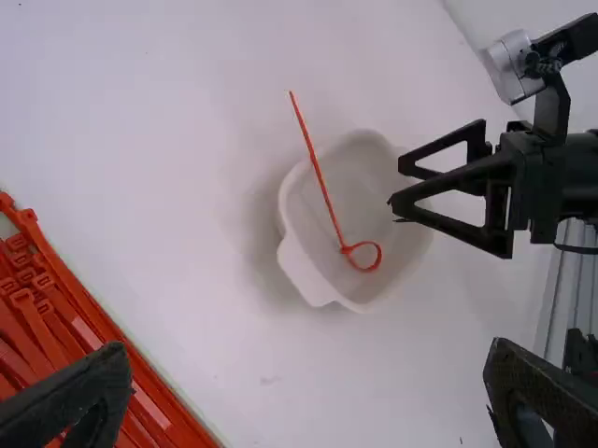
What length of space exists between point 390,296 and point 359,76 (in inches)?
12.33

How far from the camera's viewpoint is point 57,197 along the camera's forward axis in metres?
0.237

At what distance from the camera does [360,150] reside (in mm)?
394

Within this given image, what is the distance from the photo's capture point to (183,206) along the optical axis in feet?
0.936

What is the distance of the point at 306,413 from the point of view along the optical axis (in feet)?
0.936

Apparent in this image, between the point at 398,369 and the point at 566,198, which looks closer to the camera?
the point at 566,198

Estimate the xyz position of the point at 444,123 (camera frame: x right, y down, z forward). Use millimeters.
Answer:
(222, -168, 587)

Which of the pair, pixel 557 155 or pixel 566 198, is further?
pixel 566 198

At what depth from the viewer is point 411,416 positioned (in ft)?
1.138

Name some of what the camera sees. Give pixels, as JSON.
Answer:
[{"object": "single fastened red cable tie", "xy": [322, 182]}]

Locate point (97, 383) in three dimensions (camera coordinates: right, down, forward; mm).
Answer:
(-46, 34, 79)

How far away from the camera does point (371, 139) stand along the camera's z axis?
1.276ft

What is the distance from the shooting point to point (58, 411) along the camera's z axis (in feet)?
0.222

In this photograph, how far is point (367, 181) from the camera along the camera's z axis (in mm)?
414

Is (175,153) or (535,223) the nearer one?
(535,223)

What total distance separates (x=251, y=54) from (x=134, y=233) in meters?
0.238

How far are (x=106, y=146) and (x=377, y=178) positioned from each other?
0.896ft

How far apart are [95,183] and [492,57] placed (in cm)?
27.5
